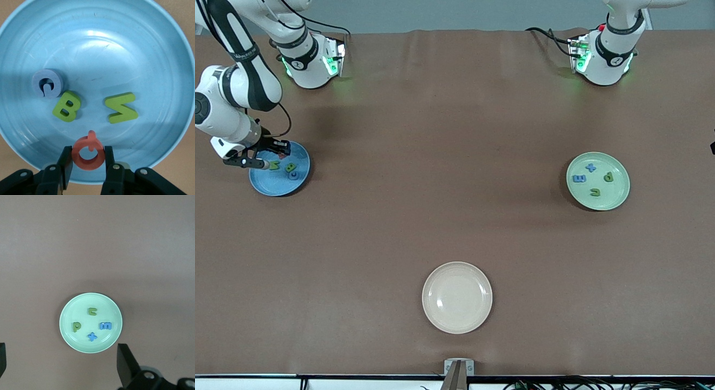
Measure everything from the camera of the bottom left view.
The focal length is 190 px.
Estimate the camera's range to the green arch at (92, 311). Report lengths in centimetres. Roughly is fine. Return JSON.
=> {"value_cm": 62}
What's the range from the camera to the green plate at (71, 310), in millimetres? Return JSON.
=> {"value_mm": 616}
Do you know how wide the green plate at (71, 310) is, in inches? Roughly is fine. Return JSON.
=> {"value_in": 8}
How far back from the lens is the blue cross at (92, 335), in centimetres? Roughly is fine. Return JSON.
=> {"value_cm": 62}
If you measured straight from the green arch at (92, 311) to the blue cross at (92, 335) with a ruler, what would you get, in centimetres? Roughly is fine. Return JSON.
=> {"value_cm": 8}
